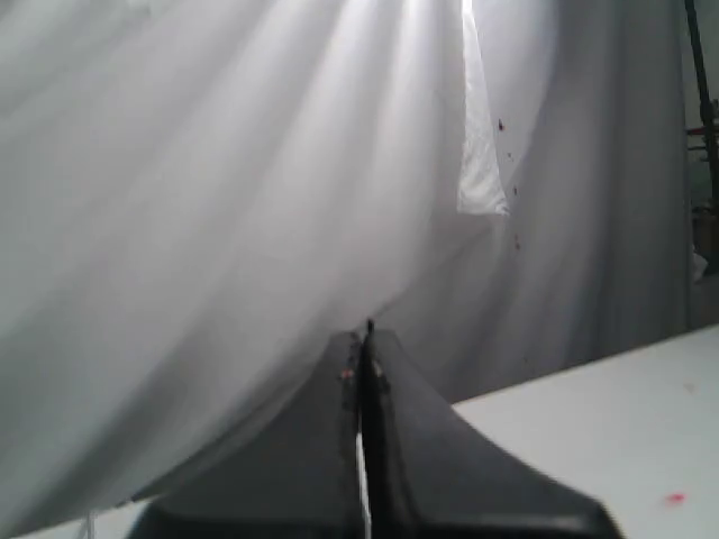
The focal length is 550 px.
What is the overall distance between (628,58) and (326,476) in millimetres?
1306

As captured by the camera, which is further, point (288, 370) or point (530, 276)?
point (530, 276)

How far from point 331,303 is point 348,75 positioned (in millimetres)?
364

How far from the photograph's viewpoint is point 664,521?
477mm

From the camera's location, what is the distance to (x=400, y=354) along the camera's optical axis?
102mm

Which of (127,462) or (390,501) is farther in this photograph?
(127,462)

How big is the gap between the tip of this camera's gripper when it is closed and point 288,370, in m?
0.780

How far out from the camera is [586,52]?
3.624 feet

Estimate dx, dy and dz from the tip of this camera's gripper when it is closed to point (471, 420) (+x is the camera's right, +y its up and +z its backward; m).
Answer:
(0.139, -0.186, -0.566)

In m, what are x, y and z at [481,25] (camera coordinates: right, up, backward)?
(0.217, 0.385, -0.976)

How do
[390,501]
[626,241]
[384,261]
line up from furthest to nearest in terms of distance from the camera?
1. [626,241]
2. [384,261]
3. [390,501]

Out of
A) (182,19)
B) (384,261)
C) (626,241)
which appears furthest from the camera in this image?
(626,241)

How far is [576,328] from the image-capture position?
3.610 ft

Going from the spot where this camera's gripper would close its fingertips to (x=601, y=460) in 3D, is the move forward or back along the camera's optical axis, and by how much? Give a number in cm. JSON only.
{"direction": "forward", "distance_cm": 45.1}

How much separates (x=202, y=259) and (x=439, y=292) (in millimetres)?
416

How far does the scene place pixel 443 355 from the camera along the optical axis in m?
1.003

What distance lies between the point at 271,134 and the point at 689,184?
994 mm

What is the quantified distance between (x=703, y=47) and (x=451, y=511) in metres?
1.518

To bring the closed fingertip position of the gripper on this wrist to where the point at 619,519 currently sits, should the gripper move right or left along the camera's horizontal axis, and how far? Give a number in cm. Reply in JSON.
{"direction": "right", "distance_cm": 22.8}

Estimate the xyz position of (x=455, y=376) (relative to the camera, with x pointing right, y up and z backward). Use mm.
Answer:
(180, -243, -1020)

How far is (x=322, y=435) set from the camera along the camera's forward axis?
0.075 metres

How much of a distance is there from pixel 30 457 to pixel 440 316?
2.152ft

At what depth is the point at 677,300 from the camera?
116.3 centimetres

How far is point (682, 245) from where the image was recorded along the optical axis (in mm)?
1212

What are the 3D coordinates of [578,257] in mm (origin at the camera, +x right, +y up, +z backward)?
(434, -26, -1094)

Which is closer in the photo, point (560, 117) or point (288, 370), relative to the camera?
point (288, 370)

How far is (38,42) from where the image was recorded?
2.288 feet
